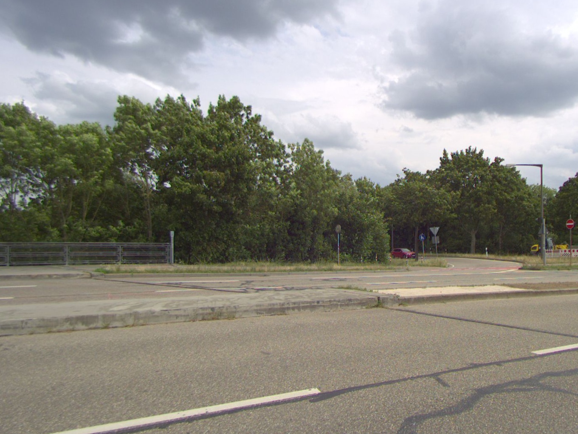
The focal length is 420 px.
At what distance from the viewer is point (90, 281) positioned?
584 inches

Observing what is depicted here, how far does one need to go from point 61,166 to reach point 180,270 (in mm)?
6710

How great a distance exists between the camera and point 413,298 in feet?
28.0

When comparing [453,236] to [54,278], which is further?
[453,236]

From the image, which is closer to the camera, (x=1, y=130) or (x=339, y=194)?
(x=1, y=130)

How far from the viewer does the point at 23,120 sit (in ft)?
74.9

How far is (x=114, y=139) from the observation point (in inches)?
875

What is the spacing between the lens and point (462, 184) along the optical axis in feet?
172

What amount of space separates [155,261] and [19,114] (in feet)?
32.4

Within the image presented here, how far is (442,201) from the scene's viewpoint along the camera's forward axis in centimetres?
4170

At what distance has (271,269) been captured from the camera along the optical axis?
20.8 metres

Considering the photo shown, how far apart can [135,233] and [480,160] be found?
46331mm

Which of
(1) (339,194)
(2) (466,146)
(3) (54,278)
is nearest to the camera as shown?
(3) (54,278)

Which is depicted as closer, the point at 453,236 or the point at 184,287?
the point at 184,287

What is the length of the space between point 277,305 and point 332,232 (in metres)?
24.3

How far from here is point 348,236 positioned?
110 feet

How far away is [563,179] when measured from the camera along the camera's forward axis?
57.9m

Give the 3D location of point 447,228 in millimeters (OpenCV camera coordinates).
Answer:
(28328, 2033, 71730)

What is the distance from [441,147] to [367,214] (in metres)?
28.0

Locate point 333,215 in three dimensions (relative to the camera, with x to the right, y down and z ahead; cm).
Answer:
(352, -11, 3228)

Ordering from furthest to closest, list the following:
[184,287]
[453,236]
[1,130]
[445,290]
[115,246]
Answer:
[453,236] → [115,246] → [1,130] → [184,287] → [445,290]

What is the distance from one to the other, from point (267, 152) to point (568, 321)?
2163cm

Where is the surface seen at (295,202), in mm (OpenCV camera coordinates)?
(510, -898, 27749)
